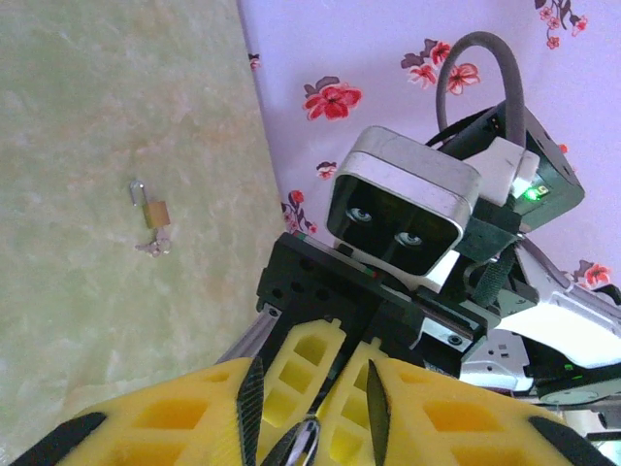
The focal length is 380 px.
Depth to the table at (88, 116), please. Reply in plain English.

In this image, the depth of the table at (88, 116) is roughly 32.1 cm.

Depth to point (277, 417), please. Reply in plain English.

In this image, the depth of point (277, 417) is roughly 13.0 cm.

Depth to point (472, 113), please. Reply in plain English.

In this image, the depth of point (472, 113) is roughly 71.8 cm.

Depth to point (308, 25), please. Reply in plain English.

In this image, the depth of point (308, 25) is roughly 74.9 cm.

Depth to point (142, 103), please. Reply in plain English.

In this image, the depth of point (142, 103) is roughly 39.3 cm.

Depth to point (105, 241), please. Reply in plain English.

In this image, the depth of point (105, 241) is roughly 31.5 cm.

